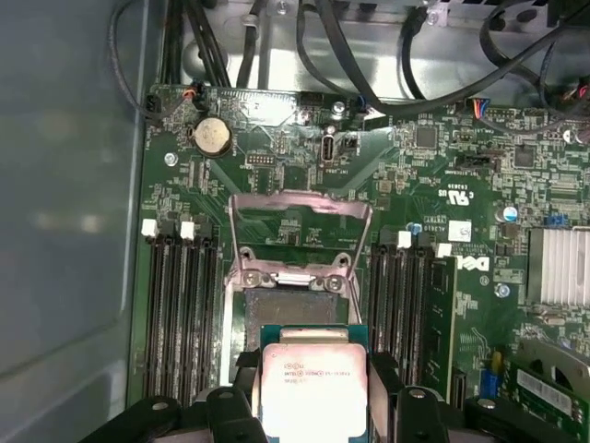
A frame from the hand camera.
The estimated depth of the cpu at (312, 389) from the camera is 141mm.
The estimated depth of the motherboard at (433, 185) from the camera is 212mm.
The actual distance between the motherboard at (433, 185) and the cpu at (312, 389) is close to 135mm.
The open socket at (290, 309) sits 205mm from the camera.
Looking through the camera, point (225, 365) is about 209mm away.
